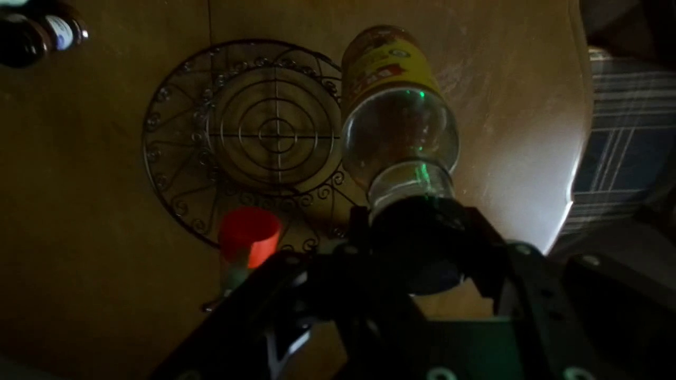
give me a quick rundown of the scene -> A dark gripper is over a dimly lit brown table, with a clear container with a yellow label right by it. There's a black wire rack on the table with a red-topped item next to it, and a dark bottle in the top left corner. Some plaid fabric shows past the table edge on the right.
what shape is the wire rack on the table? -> It's round, with concentric rings and small scrolls in the wire.
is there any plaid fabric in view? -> Yes, there's some dark plaid fabric on the right side.
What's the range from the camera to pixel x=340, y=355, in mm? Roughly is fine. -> 846
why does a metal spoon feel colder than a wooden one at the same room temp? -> Metal conducts heat away from your hand faster than wood does.
